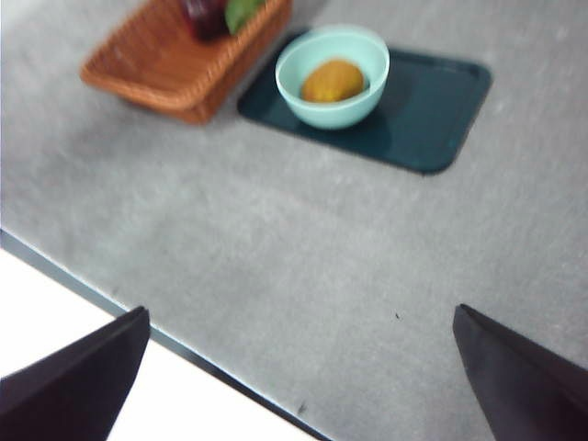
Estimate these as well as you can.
i need the depth for the rough orange-brown fruit seen at (333, 81)
approx. 0.439 metres
Estimate the distance between the camera and the spot at (291, 247).
approx. 0.402 metres
Give me the range from the camera to the spot at (355, 41).
approx. 0.462 metres
Kindly provide the distance between the spot at (355, 41) and the rough orange-brown fruit seen at (333, 81).
approx. 0.062 metres
Estimate the true distance between the spot at (291, 247) and the spot at (431, 154).
approx. 0.172 metres
Quick sanity check: the spot at (377, 168) more than 0.2 metres out from the camera? Return a boolean.
true
